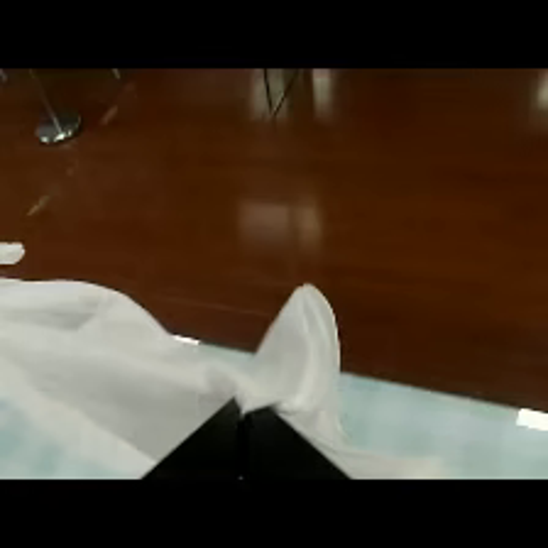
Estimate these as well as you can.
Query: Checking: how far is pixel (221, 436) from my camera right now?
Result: 159 millimetres
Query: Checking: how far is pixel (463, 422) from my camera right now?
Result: 688 millimetres
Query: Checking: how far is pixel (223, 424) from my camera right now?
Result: 169 millimetres
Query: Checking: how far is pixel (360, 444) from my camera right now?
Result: 701 millimetres
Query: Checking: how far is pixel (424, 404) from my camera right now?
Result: 710 millimetres
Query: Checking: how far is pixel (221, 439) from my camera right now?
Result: 157 millimetres
